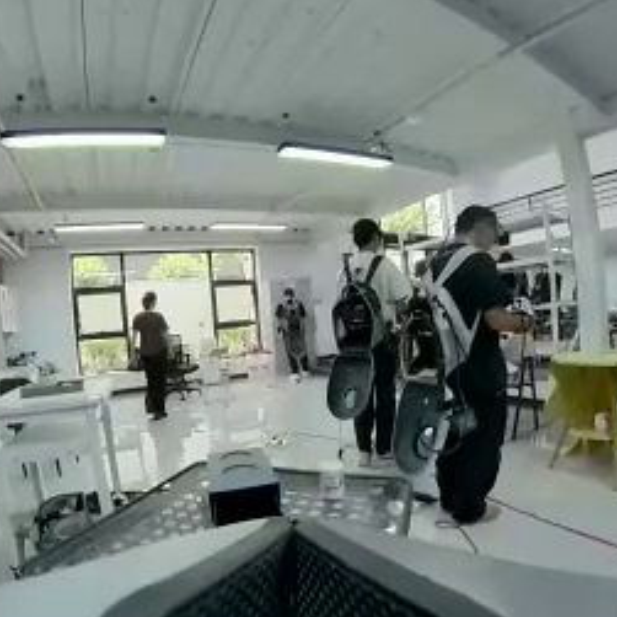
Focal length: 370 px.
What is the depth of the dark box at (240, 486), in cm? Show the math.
True size ≈ 14.5 cm
Endpoints: (210, 489), (279, 483)
Size in the image = sqrt((279 - 210)^2 + (489 - 483)^2) = 69 px
Distance from the camera = focal length * true size / size in the image = 370 * 14.5 / 69 = 77.8 cm
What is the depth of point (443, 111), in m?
2.903
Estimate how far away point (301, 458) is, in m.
2.676
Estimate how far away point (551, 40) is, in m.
1.775
